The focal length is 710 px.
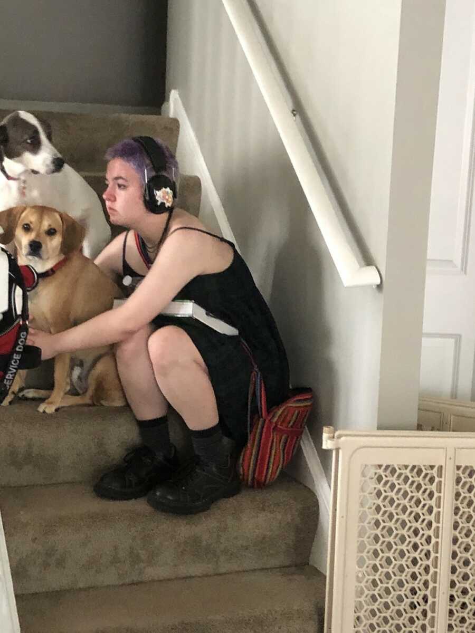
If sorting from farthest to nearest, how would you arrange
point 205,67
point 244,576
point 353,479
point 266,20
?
point 205,67, point 266,20, point 244,576, point 353,479

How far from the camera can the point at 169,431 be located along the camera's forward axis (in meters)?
1.78

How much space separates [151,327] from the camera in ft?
5.67

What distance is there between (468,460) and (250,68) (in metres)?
1.27

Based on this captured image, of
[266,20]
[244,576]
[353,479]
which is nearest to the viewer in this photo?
[353,479]

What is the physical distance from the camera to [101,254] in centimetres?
196

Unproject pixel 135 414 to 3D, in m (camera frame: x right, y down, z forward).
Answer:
(-0.25, 0.24, 1.74)

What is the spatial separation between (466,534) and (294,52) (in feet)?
4.15

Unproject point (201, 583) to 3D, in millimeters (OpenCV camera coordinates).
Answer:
(-80, 598, 1587)

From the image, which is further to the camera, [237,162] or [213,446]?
[237,162]

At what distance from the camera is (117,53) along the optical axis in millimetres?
3014

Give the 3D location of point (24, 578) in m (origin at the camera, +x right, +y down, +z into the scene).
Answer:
(-0.45, 0.55, 1.49)

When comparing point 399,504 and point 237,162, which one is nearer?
point 399,504

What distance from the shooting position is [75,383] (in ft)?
6.28

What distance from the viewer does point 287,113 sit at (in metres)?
1.76

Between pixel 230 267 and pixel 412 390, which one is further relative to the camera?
pixel 230 267

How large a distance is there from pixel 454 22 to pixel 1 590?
192 cm

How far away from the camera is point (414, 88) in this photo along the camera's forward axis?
136cm

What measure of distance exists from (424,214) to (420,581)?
730 millimetres

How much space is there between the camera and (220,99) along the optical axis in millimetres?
2359

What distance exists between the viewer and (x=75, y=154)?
247 cm

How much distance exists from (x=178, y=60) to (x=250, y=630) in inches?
83.9

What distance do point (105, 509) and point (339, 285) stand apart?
0.72m
